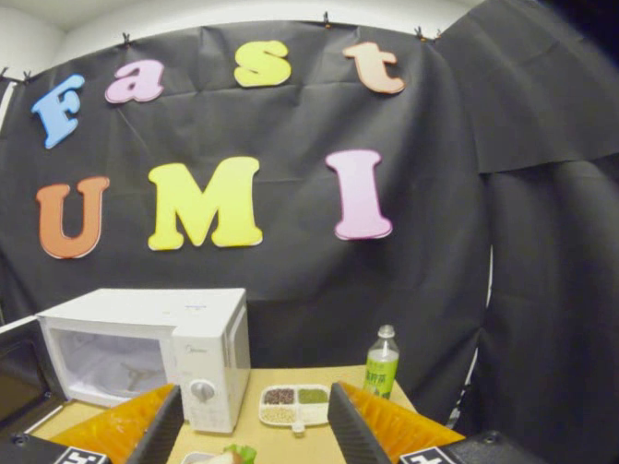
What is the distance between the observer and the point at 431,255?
2.837 ft

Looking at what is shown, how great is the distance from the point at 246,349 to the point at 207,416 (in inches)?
10.72

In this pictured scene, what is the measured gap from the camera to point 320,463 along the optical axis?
0.347 meters

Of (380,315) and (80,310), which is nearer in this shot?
(80,310)

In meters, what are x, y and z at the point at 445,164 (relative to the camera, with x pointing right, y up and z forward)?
(0.452, 0.259, 0.877)

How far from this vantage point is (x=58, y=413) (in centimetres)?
33.8

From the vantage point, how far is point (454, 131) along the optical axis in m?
0.883

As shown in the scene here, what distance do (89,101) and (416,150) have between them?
3.822ft

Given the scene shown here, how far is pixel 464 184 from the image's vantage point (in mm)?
865

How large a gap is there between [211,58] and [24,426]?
1341 mm

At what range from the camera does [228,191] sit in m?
0.869

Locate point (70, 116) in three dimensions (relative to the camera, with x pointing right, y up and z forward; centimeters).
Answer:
(-85.2, 55.9, 77.0)

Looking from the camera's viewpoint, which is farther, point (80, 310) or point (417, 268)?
point (417, 268)

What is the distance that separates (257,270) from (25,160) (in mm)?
1063

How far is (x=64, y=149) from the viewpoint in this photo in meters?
0.760

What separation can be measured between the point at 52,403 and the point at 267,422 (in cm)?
48.3

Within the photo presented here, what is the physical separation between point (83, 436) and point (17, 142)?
1.387 metres

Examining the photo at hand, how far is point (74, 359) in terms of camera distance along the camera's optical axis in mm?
441

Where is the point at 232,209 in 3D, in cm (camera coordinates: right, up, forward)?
(-22.7, 7.9, 86.6)

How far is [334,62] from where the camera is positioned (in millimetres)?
903

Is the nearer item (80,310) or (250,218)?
(80,310)
